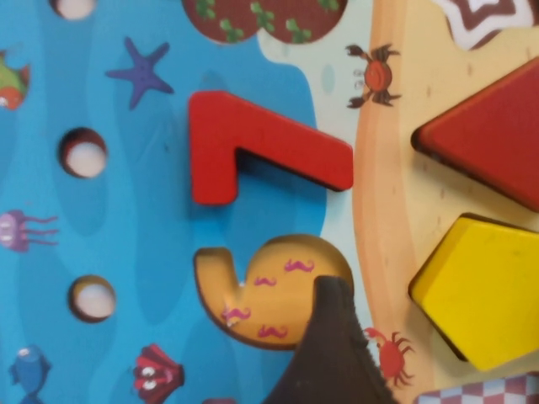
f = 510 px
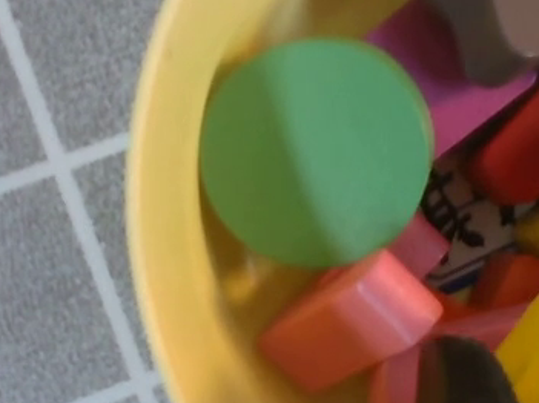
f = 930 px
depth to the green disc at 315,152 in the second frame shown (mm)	131
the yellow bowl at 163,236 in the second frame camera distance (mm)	117
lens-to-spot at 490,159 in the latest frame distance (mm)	144
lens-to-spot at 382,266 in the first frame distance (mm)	129
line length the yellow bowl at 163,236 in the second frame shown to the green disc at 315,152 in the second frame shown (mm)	27
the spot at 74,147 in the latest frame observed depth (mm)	153
